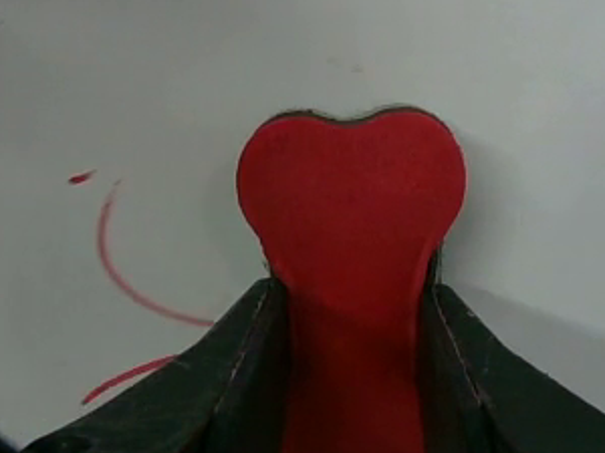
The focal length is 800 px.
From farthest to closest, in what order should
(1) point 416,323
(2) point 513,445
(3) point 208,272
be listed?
(3) point 208,272, (1) point 416,323, (2) point 513,445

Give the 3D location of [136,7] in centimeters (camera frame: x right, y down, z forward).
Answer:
(-3.1, -4.1, 14.7)

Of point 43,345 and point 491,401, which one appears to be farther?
point 43,345

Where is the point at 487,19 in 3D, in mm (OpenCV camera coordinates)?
(33, -37, 140)

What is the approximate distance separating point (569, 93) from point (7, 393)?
5.07 inches

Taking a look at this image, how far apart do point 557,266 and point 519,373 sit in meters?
0.059

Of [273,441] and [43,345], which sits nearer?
[273,441]

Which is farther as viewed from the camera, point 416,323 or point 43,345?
point 43,345

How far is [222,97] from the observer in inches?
5.88

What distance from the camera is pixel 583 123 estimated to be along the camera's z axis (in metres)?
0.142

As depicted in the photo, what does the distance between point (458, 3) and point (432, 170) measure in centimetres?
3.2

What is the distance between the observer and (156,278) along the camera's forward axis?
0.160 metres

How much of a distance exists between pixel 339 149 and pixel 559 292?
0.054 m

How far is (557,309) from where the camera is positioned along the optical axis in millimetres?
152

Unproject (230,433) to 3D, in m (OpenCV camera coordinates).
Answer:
(-0.007, 0.021, 0.082)

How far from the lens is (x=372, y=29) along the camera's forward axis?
143 millimetres

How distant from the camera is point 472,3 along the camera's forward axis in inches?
5.48

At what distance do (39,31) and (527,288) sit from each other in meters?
0.105

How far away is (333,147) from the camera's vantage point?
0.134 metres

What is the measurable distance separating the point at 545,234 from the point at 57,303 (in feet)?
0.321

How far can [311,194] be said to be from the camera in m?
0.135

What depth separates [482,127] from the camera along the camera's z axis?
14.5 cm

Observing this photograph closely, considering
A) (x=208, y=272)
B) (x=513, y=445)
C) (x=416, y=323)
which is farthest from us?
(x=208, y=272)
